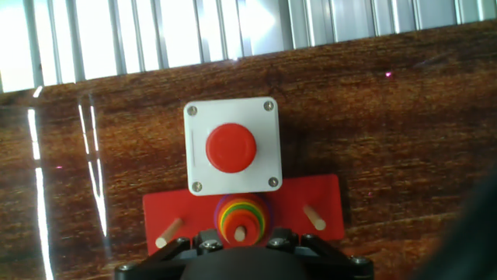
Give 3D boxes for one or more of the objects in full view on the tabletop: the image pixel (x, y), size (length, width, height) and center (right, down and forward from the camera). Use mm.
- white box red button: [233, 146], [70, 70, 99], [-11, 5, 284] mm

